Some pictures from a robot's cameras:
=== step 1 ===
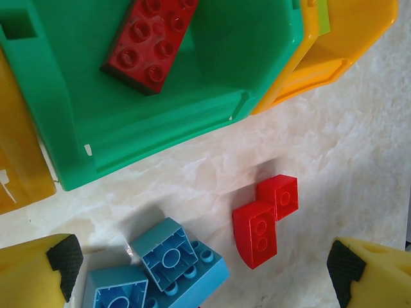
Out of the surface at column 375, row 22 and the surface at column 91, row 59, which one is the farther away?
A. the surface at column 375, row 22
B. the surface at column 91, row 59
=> A
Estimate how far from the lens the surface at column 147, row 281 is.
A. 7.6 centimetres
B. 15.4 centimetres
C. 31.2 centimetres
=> B
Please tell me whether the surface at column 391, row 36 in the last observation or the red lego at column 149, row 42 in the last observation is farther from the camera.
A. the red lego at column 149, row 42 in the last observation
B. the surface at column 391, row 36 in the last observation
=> B
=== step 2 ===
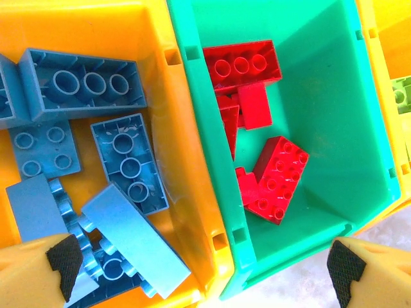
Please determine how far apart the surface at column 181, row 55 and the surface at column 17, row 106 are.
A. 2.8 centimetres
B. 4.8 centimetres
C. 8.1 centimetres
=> C
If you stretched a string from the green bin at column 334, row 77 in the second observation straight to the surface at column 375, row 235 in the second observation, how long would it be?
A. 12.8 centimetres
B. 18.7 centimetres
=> B
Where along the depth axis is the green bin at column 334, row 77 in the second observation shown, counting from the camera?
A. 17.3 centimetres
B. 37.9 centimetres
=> A
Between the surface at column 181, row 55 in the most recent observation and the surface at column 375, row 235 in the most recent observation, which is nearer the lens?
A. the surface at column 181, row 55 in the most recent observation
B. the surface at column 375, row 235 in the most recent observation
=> A
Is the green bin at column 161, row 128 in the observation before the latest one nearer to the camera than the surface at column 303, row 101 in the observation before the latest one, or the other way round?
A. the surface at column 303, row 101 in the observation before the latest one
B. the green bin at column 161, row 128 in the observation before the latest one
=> B
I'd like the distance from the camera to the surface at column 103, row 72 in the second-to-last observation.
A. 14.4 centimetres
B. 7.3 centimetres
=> A
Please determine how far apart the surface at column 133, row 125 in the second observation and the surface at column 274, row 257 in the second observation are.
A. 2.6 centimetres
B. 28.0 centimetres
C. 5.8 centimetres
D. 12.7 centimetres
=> D
